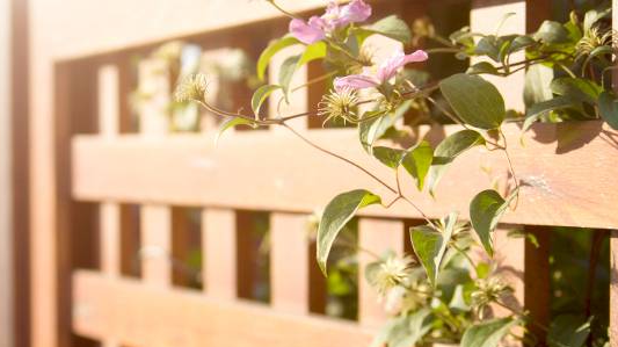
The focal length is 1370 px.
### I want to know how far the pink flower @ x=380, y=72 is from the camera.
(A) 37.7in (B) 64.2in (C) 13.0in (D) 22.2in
(A)

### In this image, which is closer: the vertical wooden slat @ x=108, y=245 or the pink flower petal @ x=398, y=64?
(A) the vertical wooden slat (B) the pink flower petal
(B)

